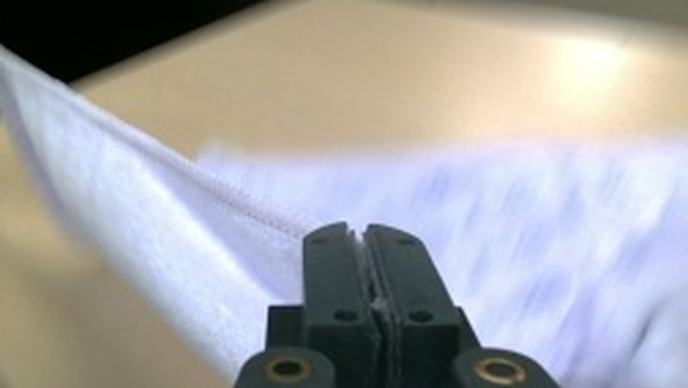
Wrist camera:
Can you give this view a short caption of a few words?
Dark gripper pinching pale fabric
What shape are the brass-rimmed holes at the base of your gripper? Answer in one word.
Round
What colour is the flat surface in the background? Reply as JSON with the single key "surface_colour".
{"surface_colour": "tan"}
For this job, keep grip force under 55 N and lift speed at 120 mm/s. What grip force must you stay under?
I must keep the grip force under 55 N.
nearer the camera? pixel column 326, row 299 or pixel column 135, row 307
Pixel column 326, row 299
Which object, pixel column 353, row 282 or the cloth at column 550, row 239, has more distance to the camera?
The cloth at column 550, row 239
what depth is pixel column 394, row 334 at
7.8 cm
